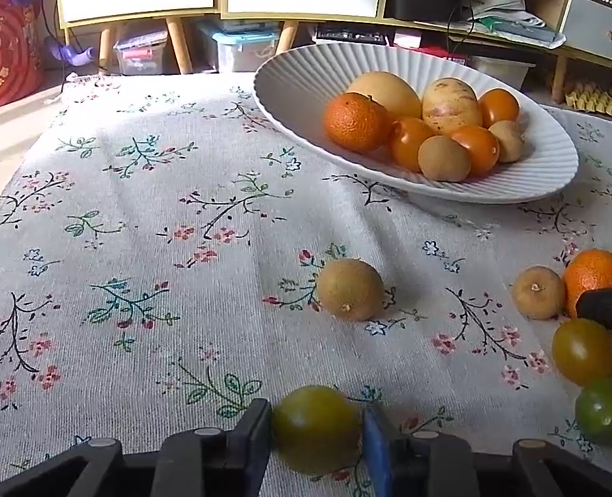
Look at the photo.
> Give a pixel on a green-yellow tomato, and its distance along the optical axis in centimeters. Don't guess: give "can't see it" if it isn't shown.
(317, 428), 13.3 centimetres
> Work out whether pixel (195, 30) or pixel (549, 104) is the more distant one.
pixel (549, 104)
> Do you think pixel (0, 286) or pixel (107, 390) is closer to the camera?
pixel (107, 390)
